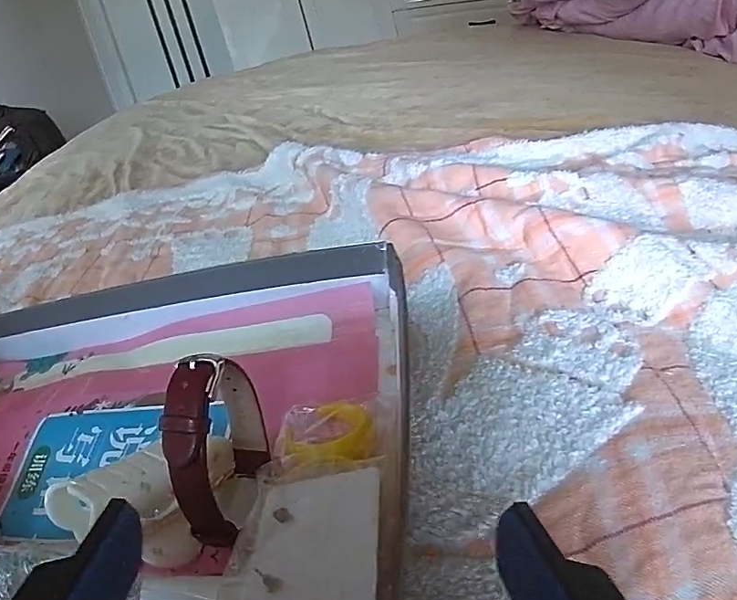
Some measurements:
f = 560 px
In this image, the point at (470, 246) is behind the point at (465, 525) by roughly 15.8 centimeters.
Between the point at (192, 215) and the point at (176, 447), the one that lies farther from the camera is the point at (192, 215).
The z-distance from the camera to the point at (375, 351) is 28.2 centimeters.
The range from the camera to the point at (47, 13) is 247.7 centimeters.
